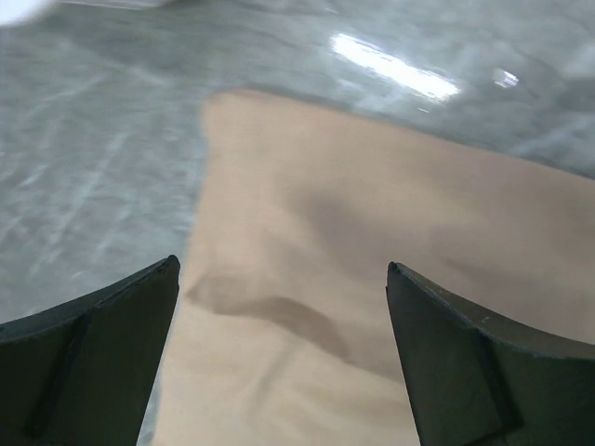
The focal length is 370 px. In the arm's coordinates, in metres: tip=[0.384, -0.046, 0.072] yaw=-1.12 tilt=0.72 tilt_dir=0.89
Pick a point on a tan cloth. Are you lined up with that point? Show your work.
Tan cloth: pixel (319, 195)
Going straight down, the gripper lands at: (325, 233)
Gap right in the picture ≈ -0.004 m
Gap up in the picture ≈ 0.021 m
Picture right, in the arm's axes = (cos(yaw), sin(yaw)) = (cos(-1.12), sin(-1.12)) = (0.436, -0.900)
Picture up, in the arm's axes = (-sin(yaw), cos(yaw)) = (0.900, 0.436)
Move = gap right × picture right + gap up × picture up = -0.004 × (0.436, -0.900) + 0.021 × (0.900, 0.436) = (0.017, 0.013) m
Target = tip + move = (0.384, -0.046) + (0.017, 0.013) = (0.401, -0.033) m
Length of the move = √(0.017² + 0.013²) = 0.021 m
Lined up (within 0.02 m)? 0.021 ≥ 0.02, so no
